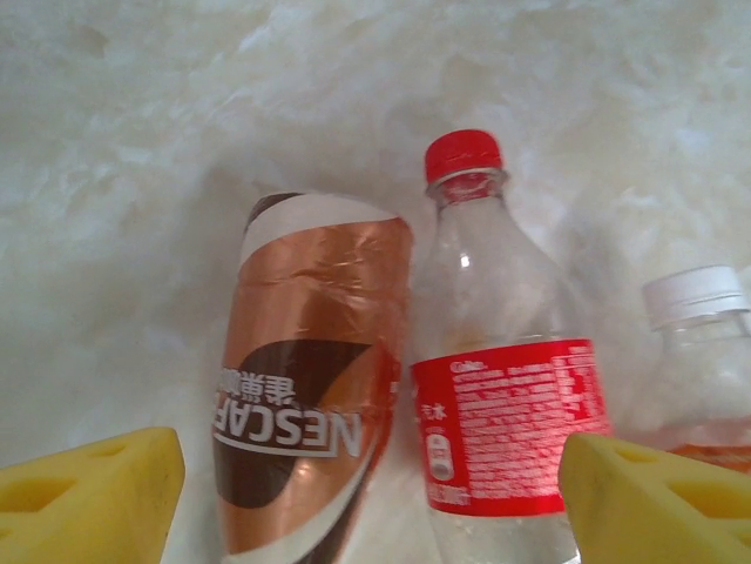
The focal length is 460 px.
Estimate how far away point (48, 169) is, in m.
0.195
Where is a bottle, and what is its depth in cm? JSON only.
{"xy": [505, 370], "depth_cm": 13.2}
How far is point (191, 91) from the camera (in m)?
0.212
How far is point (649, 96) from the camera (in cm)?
24.1
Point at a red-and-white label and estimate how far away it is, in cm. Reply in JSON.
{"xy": [499, 410], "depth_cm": 12.9}
